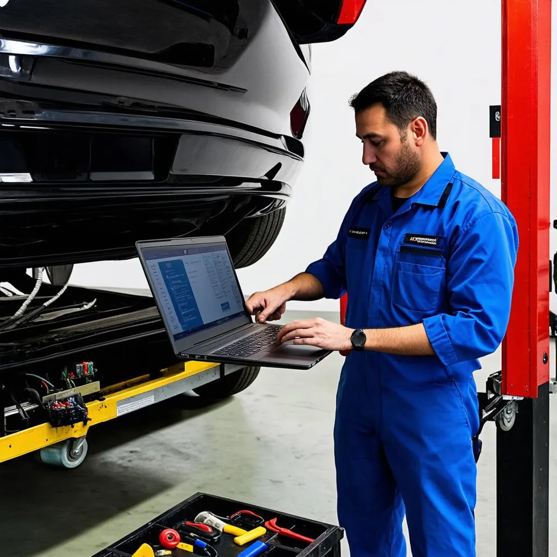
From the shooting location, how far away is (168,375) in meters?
2.23

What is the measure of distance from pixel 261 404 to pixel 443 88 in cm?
307

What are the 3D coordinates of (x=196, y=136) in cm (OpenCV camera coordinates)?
(-17, -30, 141)

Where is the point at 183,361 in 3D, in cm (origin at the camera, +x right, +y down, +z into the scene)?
(-33, 28, 231)

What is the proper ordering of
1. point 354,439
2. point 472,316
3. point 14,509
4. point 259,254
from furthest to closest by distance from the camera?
1. point 259,254
2. point 14,509
3. point 354,439
4. point 472,316

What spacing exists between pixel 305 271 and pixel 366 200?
0.29m

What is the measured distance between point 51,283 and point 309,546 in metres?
2.25

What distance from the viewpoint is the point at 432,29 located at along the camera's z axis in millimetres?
5105

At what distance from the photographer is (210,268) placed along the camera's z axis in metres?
1.69

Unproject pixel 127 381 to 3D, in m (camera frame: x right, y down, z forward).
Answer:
(-0.48, 0.32, 2.12)

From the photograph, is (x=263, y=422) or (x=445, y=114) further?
(x=445, y=114)

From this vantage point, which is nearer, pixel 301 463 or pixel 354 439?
pixel 354 439

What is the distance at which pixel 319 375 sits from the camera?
378 cm

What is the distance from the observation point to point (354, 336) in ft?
4.65

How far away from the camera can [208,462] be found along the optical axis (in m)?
2.52

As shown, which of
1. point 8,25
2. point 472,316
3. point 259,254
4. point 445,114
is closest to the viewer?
point 8,25

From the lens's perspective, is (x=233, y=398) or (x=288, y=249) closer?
(x=233, y=398)

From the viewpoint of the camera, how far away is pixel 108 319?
2371 millimetres

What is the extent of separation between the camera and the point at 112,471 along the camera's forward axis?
2.44 m

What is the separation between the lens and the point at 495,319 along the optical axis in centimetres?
138

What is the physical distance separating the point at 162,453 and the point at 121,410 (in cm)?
72

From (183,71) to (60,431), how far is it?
98 centimetres

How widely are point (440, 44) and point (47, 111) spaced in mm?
4523
